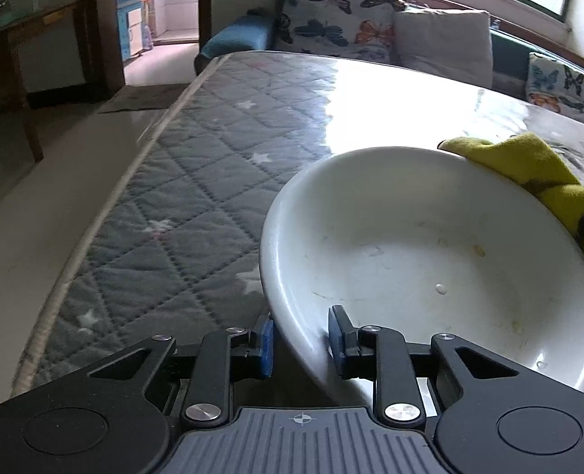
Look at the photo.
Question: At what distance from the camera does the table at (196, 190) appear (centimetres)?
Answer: 26.9

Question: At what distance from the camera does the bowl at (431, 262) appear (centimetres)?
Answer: 21.2

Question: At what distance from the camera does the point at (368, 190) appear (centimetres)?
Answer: 21.9

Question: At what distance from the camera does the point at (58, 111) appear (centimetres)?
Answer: 189.3

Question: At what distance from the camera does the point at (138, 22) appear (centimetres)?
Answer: 248.8

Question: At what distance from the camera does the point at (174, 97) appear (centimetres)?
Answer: 198.7

